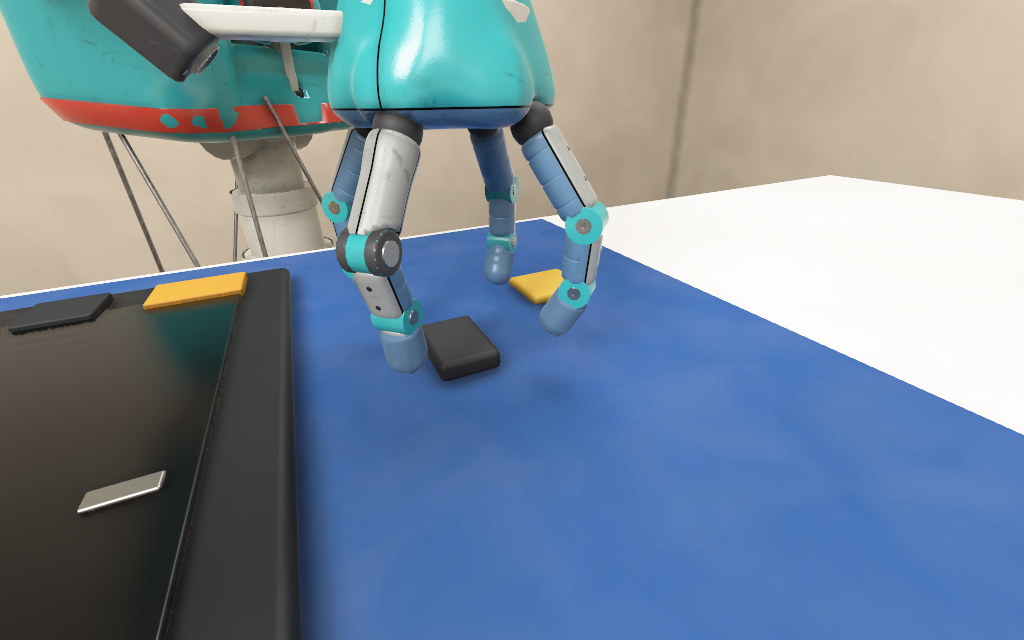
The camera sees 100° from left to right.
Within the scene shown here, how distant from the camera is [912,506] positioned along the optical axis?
0.133 m

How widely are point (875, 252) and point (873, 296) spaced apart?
10.6cm

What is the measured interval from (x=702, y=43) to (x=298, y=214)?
7.320ft

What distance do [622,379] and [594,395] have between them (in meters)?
0.018

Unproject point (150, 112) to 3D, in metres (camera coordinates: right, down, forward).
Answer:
(-0.382, -0.219, 0.457)

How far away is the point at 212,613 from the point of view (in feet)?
0.331

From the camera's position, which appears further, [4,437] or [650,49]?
[650,49]

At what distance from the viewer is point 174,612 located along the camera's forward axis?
10.1cm

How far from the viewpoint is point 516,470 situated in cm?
15.0

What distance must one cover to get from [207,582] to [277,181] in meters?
0.692

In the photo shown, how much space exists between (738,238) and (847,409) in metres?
0.261

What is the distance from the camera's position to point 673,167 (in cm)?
243.5

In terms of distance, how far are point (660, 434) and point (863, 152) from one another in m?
2.017

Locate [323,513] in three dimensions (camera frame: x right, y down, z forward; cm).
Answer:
(-5.9, 6.1, 13.6)

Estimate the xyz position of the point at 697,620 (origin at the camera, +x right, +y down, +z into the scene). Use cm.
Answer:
(4.6, 7.4, 10.6)

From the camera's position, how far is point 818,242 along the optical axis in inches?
15.05

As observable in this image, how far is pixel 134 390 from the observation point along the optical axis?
0.577 ft

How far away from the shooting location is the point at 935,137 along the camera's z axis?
55.70 inches

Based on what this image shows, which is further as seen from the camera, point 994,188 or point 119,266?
point 119,266

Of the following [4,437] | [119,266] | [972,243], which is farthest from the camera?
[119,266]

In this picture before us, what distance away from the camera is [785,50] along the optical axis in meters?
1.771

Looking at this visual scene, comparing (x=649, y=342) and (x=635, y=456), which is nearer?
(x=635, y=456)

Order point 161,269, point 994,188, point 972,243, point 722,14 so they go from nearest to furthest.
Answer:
1. point 972,243
2. point 161,269
3. point 994,188
4. point 722,14
